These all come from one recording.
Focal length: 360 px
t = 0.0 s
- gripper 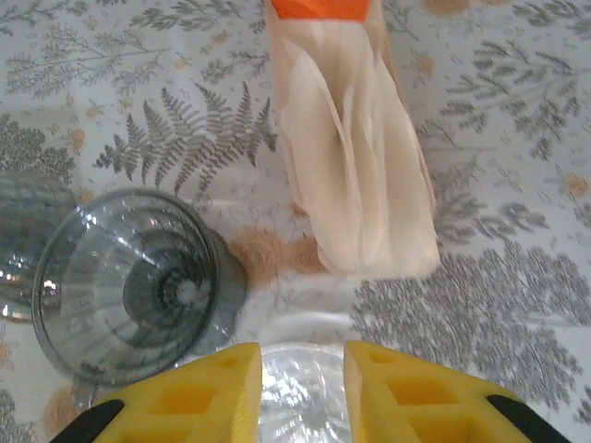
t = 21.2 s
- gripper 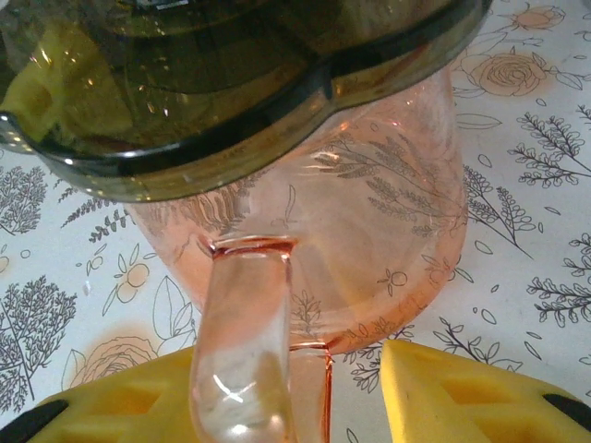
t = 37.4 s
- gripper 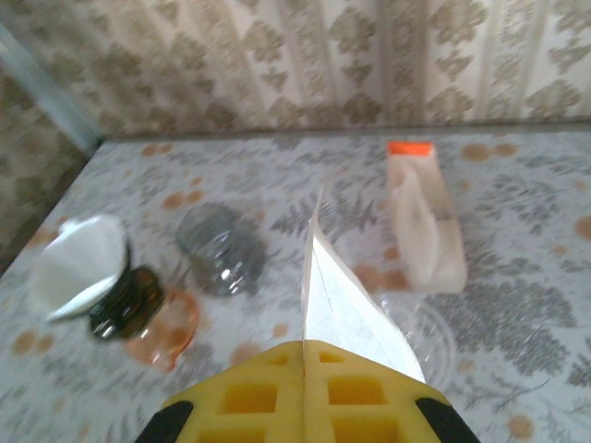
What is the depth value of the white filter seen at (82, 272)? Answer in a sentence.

Along the camera's viewing axis, the white filter seen at (82, 272) is 38.7 centimetres out.

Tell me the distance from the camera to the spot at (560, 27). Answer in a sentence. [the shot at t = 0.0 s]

Along the camera's viewing axis, the spot at (560, 27) is 28.0 centimetres out.

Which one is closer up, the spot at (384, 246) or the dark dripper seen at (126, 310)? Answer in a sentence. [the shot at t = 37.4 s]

Of the two, the spot at (384, 246) and the dark dripper seen at (126, 310), the one nearest the camera is the dark dripper seen at (126, 310).

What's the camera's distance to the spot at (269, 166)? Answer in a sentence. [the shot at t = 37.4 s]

The distance between the camera and the spot at (269, 166) comes out to 62.9 centimetres.

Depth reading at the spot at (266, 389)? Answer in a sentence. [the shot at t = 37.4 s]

The distance from the camera to the spot at (266, 389) is 7.1 centimetres.

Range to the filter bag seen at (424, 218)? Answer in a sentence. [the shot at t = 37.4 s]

From the look of it, the filter bag seen at (424, 218) is 37.1 centimetres from the camera.

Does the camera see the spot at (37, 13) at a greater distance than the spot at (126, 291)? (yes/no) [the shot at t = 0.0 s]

yes

